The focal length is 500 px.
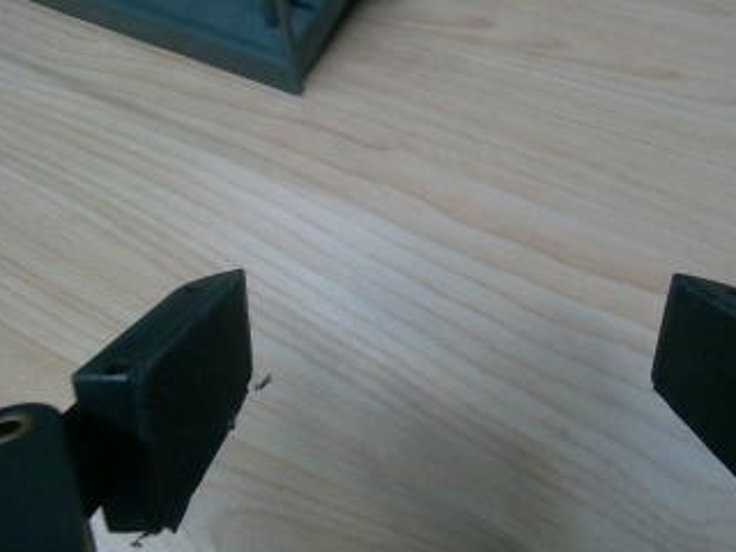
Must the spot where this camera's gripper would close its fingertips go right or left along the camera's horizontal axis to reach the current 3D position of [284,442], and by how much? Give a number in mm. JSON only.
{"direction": "left", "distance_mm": 39}

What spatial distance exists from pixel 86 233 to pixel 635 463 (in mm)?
185

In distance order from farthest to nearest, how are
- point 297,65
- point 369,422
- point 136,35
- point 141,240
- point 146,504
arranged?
point 136,35, point 297,65, point 141,240, point 369,422, point 146,504

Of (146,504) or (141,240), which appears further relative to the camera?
(141,240)

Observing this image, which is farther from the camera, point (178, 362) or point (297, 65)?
point (297, 65)

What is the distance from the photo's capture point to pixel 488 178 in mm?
177

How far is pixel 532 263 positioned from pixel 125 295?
0.129 metres

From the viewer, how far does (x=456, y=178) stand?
178mm

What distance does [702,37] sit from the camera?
0.694 feet

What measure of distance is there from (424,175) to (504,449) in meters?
0.098

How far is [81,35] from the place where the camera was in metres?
0.245

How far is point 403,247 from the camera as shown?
0.164 m

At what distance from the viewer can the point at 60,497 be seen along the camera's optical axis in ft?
0.169

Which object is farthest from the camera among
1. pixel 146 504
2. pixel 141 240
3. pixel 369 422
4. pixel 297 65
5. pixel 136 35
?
pixel 136 35

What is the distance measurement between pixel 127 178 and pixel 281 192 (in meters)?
0.059

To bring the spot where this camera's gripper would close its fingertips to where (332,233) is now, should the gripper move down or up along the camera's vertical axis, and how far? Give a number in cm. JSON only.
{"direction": "up", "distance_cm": 2.1}

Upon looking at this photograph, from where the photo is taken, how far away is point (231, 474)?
13.1cm

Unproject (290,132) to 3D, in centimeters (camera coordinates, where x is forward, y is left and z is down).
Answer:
(19.7, 3.0, -5.6)

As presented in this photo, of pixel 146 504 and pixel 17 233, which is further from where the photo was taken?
pixel 17 233

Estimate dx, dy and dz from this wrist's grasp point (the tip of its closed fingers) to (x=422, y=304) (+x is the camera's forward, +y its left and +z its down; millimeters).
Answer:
(41, 0, 2)

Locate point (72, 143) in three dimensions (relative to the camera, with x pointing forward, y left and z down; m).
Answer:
(0.203, 0.115, -0.052)

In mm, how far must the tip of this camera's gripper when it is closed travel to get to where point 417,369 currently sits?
36

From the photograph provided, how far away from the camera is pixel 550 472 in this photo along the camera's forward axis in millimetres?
124

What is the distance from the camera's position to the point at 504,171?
17.8 cm

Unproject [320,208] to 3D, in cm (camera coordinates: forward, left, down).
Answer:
(17.6, 1.6, -2.4)

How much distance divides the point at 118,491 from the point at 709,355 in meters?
0.089

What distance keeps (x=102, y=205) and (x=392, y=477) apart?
0.455ft
